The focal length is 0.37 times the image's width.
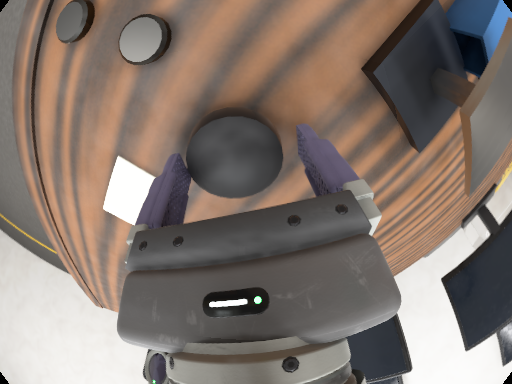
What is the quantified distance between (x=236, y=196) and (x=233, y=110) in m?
0.071

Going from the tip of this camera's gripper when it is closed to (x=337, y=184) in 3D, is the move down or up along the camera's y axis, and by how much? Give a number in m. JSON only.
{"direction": "down", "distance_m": 0.029}

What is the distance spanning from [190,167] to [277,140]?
0.225ft

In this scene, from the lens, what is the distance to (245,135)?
4.74 inches

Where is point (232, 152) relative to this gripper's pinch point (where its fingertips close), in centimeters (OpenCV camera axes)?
(-0.3, 0.5, -2.1)

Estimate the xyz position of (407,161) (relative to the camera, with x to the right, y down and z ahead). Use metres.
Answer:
(0.204, -0.041, 0.194)

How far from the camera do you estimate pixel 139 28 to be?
0.244ft

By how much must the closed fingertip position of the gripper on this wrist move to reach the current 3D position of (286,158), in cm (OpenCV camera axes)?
(4.3, 0.0, 2.9)

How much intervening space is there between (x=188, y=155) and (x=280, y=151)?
69mm

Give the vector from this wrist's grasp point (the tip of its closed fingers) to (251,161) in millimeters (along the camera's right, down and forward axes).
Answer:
(10, 10, -14)

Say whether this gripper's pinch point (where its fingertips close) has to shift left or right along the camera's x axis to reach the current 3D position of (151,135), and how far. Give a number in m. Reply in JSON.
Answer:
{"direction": "left", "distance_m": 0.080}

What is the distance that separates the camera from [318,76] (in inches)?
4.94

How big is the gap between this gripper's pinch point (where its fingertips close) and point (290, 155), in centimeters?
5.3

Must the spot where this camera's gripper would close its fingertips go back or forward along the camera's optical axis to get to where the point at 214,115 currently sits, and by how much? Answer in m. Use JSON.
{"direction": "back", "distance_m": 0.027}

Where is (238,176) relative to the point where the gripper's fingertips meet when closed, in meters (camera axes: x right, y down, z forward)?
(0.000, 0.021, -0.006)

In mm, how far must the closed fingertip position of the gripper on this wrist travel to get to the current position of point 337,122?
94

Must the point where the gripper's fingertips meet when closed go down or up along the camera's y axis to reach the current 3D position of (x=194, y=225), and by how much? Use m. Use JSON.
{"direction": "down", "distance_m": 0.045}

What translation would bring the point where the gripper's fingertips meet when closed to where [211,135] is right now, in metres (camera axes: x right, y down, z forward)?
(-0.016, -0.005, -0.030)

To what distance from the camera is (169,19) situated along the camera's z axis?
83mm

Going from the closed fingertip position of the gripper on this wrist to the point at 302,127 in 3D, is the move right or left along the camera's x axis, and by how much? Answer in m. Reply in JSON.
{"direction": "right", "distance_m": 0.048}
